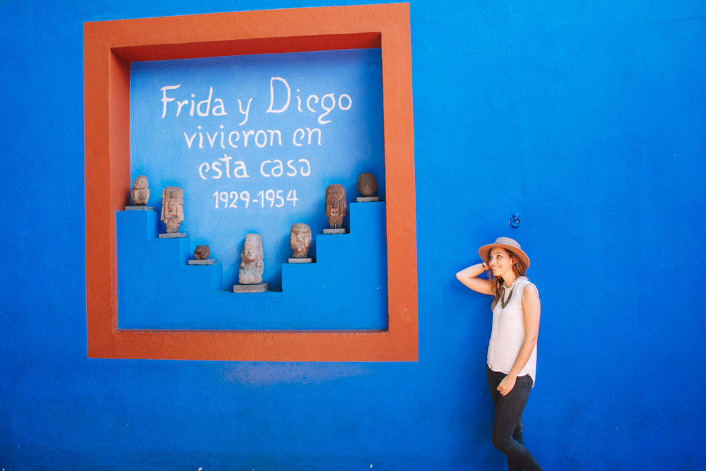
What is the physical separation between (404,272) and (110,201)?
7.87 ft

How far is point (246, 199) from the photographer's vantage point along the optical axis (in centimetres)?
331

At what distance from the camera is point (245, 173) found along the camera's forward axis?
331 cm

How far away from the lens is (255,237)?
317cm

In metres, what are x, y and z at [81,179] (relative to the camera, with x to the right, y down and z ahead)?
(-2.21, -0.45, 3.11)

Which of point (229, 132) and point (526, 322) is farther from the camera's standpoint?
point (229, 132)

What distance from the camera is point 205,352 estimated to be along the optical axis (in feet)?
9.75

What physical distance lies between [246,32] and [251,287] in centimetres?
200

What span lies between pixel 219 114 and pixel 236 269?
1.35 meters

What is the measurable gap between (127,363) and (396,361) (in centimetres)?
214

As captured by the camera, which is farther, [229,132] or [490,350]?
[229,132]

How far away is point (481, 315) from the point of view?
2885 mm

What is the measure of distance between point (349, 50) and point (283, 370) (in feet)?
8.76

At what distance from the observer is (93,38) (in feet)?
10.2

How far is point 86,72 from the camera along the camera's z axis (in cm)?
310

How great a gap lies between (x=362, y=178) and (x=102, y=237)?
214 centimetres

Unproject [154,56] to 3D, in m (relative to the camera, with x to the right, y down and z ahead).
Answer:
(-1.71, -1.53, 3.28)

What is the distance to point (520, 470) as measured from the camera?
2506 mm

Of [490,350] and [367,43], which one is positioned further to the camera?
[367,43]

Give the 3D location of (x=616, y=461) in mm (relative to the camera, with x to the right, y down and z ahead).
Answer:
(1956, 1677, 2838)

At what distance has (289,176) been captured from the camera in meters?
3.30
